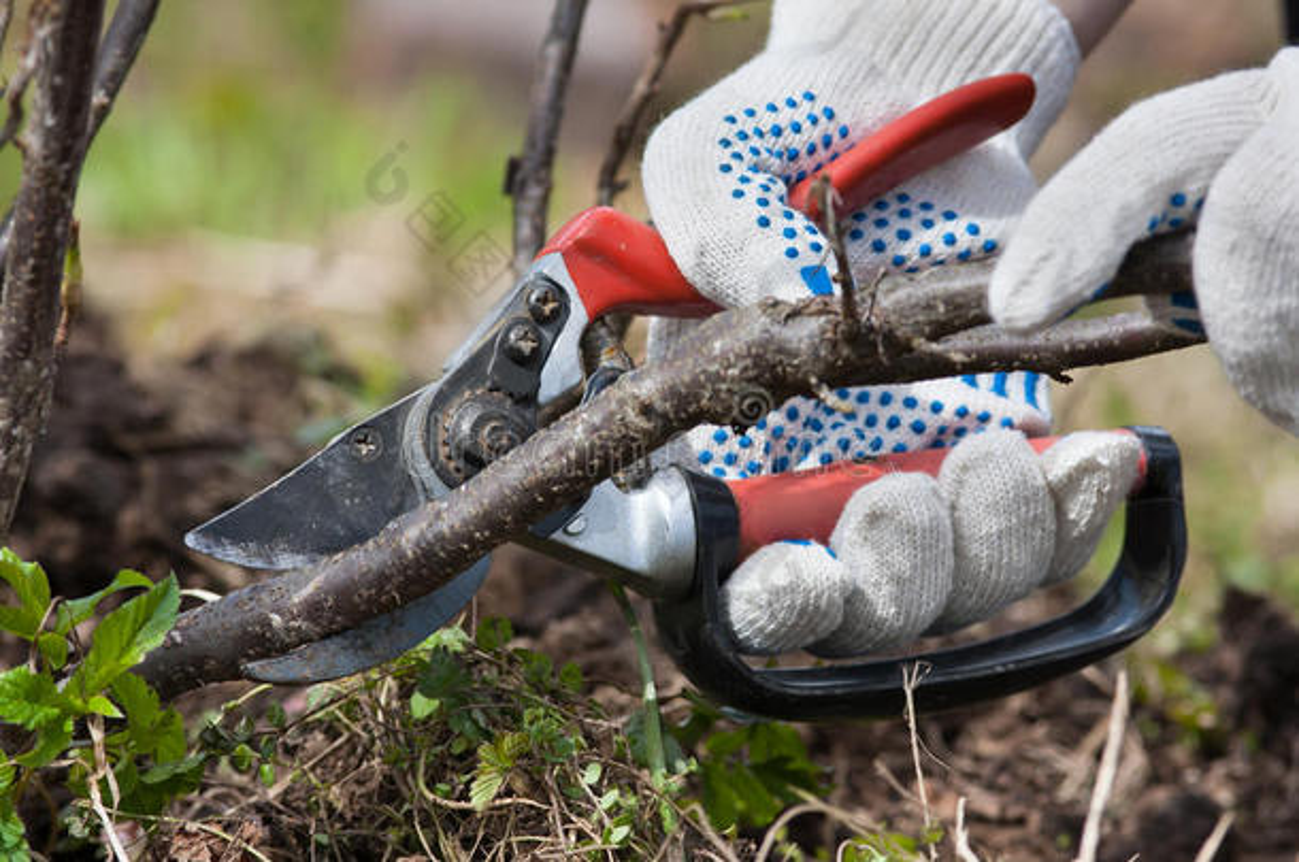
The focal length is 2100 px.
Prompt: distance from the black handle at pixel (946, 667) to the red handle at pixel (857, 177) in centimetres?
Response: 10.8 cm

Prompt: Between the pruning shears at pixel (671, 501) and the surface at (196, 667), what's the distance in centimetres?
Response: 10.2 cm

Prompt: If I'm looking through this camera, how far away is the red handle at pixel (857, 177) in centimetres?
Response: 45.7 cm

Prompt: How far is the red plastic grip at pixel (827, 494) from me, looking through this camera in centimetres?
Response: 44.8 cm

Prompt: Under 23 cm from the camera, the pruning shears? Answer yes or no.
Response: no

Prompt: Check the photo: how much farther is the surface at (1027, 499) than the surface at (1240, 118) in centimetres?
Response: 6.5 cm

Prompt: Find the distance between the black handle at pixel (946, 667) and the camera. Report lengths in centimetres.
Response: 44.6 cm

